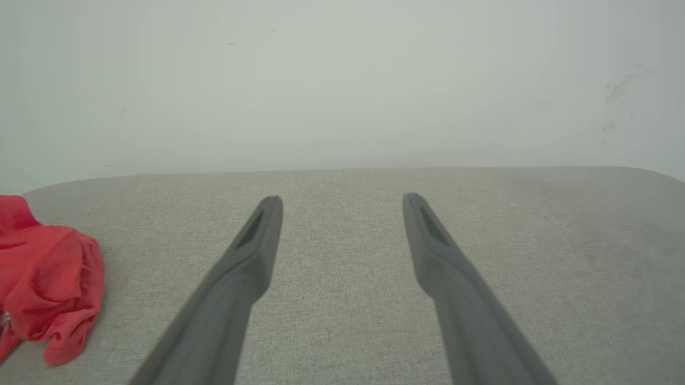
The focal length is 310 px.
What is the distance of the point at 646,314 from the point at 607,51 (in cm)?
62.3

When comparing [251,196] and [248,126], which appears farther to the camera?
[248,126]

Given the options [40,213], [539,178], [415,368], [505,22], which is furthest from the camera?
[505,22]

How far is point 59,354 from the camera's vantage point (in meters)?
0.198

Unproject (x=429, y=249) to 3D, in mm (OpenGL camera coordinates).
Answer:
(23, -15, -80)

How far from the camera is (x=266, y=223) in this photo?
8.9 cm

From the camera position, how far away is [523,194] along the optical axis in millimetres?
406

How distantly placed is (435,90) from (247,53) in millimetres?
362

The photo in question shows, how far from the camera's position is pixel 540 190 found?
419 millimetres

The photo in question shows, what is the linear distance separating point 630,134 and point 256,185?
906 mm

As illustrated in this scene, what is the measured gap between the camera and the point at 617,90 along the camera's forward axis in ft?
2.110

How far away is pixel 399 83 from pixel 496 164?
32.1 cm

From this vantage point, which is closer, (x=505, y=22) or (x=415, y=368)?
(x=415, y=368)

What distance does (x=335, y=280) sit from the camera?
26.7cm

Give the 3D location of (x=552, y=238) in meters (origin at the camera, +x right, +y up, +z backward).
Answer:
(0.231, -0.051, -0.321)

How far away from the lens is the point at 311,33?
52.1cm

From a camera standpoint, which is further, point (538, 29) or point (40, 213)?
point (538, 29)

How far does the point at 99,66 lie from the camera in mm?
513

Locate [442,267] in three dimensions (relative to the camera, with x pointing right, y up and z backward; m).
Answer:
(0.025, -0.019, -0.075)

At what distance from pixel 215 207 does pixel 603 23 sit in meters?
0.802

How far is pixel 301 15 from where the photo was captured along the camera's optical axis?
50.6 centimetres

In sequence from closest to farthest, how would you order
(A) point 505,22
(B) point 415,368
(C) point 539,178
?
(B) point 415,368 → (C) point 539,178 → (A) point 505,22

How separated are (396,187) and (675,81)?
80.9 centimetres
